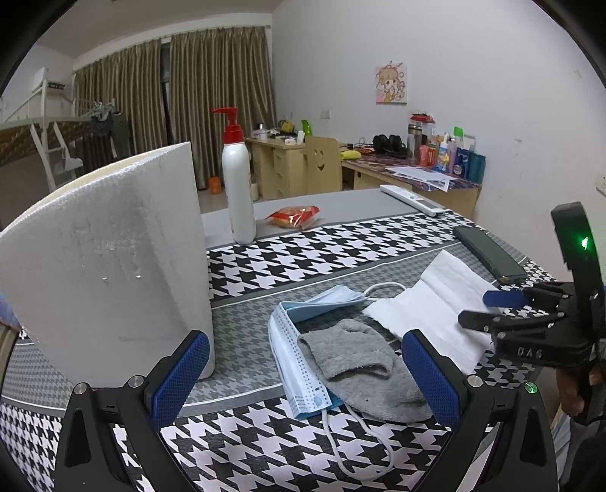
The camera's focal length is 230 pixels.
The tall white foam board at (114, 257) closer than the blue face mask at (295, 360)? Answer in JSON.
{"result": true}
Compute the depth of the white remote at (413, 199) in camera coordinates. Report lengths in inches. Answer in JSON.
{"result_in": 18.7}
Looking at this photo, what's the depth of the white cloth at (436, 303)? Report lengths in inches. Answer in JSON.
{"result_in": 8.6}
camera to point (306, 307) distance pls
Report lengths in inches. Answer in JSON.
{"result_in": 7.2}
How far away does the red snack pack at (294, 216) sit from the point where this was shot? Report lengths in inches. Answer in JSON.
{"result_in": 14.7}
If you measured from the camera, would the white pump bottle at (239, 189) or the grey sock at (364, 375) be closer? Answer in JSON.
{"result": "grey sock"}
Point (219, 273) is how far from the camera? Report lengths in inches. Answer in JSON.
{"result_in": 11.1}
